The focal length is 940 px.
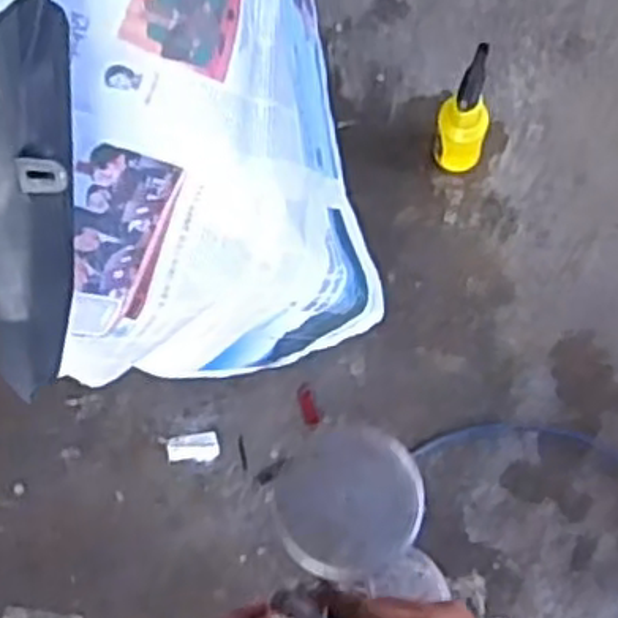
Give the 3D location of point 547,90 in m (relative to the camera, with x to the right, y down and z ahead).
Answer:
(0.408, -0.363, 1.633)

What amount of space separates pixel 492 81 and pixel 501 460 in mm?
650

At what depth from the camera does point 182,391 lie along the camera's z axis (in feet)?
4.99

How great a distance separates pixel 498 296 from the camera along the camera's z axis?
1.53m

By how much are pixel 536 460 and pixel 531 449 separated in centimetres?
1.9

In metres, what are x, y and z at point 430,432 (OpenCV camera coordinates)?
(0.196, 0.199, 1.480)

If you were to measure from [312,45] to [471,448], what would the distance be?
0.63 metres

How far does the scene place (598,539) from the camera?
141.1 centimetres

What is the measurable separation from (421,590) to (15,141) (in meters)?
0.86

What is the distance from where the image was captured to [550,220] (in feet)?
5.12

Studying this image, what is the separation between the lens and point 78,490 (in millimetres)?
1499

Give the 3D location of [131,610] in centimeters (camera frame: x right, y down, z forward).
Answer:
(-28.8, 49.2, 148.9)

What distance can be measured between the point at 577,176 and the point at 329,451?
47.54 inches

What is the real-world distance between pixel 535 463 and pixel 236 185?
0.68 meters

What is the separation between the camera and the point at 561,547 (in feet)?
4.63

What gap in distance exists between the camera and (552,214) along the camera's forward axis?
5.128 ft

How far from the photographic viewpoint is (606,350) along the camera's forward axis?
147.1 centimetres

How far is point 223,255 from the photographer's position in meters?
1.12
